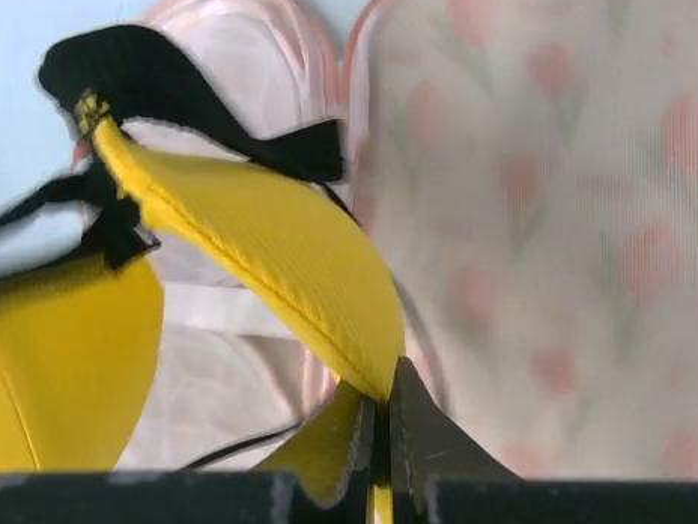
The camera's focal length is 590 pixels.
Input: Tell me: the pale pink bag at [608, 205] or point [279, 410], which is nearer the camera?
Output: Going with the pale pink bag at [608, 205].
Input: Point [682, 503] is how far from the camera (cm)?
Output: Close to 3.2cm.
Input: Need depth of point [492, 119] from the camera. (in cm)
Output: It's roughly 24.7cm from the lens.
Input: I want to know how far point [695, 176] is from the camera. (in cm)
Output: Maybe 20.4cm.
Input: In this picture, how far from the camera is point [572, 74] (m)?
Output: Close to 0.230m.
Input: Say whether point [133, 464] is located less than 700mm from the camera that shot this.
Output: Yes.
